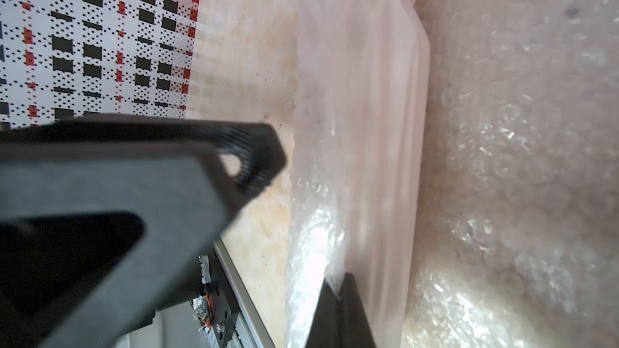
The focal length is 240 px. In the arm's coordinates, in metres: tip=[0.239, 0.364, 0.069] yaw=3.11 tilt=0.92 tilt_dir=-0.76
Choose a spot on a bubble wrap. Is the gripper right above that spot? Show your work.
Bubble wrap: at (542, 286)
Going straight down, the gripper lands at: (363, 283)
Gap right in the image ≈ 0.059 m
Gap up in the image ≈ 0.003 m
Image right, in the arm's axes = (cos(yaw), sin(yaw)) = (cos(3.11), sin(3.11)) = (-1.000, 0.032)
Image up, in the arm's axes = (-sin(yaw), cos(yaw)) = (-0.032, -1.000)
Move = gap right · image right + gap up · image up = 0.059 · (-1.000, 0.032) + 0.003 · (-0.032, -1.000) = (-0.059, -0.001) m
Goal = tip + move = (0.239, 0.364) + (-0.059, -0.001) = (0.180, 0.363) m
Distance to move = √((-0.059)² + (-0.001)²) = 0.059 m
Lined up (within 0.02 m)? 0.059 ≥ 0.02, so no
